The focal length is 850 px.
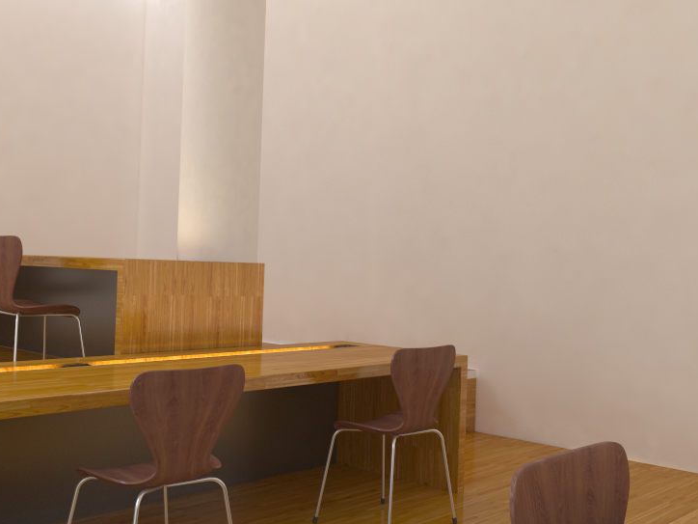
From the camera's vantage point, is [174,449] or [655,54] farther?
[655,54]

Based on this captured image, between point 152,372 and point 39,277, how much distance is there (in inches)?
133

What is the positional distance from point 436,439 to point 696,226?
1774 millimetres

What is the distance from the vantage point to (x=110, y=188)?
24.6 ft

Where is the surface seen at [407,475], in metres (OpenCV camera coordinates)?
(0.27, 0.98, 3.98)

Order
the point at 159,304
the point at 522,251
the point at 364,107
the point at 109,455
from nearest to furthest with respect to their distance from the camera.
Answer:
1. the point at 109,455
2. the point at 159,304
3. the point at 522,251
4. the point at 364,107

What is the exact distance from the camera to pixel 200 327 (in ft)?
12.1

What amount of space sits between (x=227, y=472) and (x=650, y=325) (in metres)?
2.35

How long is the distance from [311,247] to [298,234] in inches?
6.7

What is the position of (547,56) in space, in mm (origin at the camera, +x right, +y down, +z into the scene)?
(1154, -1197, 4997)

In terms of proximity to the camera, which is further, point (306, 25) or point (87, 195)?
point (87, 195)

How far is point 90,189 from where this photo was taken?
7.35 meters

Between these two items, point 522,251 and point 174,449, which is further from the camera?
point 522,251

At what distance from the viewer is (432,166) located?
5526 millimetres

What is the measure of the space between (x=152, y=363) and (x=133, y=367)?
0.13 m

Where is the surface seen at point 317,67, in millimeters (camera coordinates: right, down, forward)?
(-230, -1428, 6241)

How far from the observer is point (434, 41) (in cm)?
554

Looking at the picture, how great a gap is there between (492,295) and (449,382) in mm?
1473

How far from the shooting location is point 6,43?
6745mm

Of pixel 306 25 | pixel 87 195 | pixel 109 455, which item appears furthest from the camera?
pixel 87 195

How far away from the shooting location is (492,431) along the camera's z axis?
5186mm

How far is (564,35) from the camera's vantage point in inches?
194

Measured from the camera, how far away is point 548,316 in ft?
16.3
